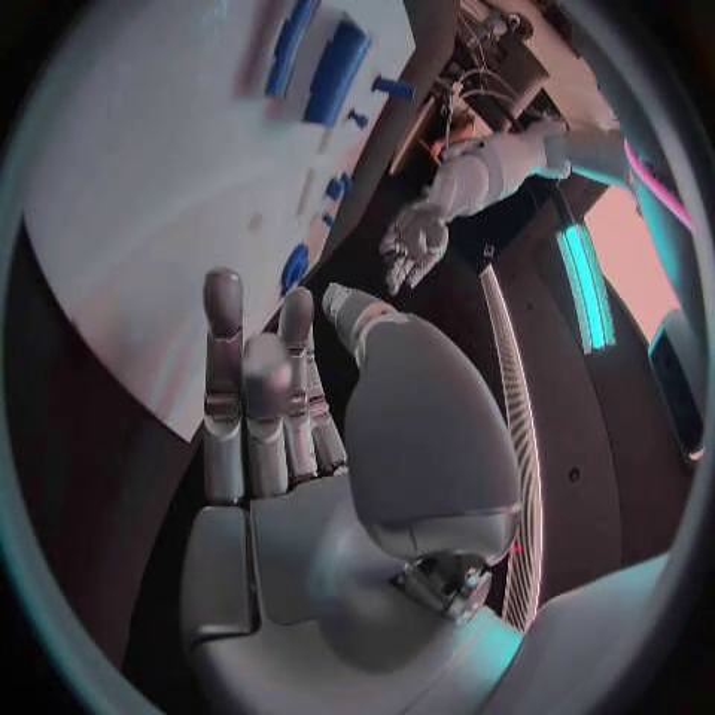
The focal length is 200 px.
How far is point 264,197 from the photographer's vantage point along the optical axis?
135 mm
